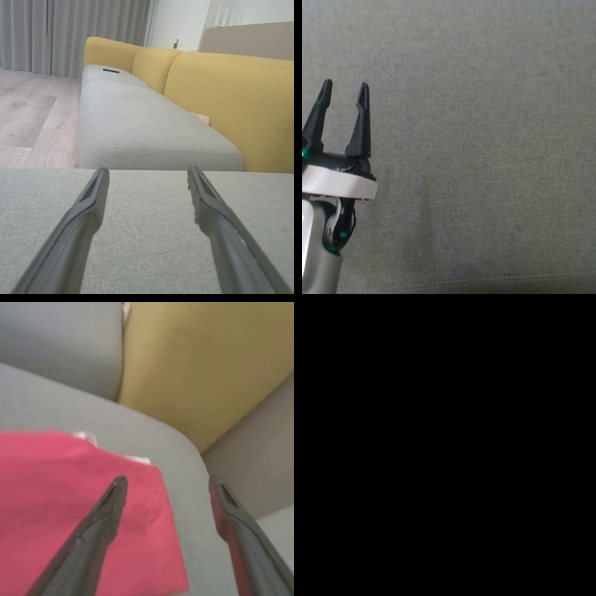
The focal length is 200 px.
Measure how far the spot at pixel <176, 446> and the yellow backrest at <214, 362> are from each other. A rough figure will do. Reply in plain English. approx 183 mm
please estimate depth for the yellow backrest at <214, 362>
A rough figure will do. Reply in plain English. It's roughly 399 mm from the lens.
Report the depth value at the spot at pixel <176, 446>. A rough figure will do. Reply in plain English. 379 mm from the camera.
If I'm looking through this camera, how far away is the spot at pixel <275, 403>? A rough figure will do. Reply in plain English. I'd say 453 mm.
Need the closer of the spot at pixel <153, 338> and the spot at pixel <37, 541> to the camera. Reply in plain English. The nearer one is the spot at pixel <37, 541>.
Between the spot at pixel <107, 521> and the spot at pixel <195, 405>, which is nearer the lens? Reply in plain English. The spot at pixel <107, 521>, by the look of it.
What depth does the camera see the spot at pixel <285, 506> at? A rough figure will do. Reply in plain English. Approximately 435 mm.
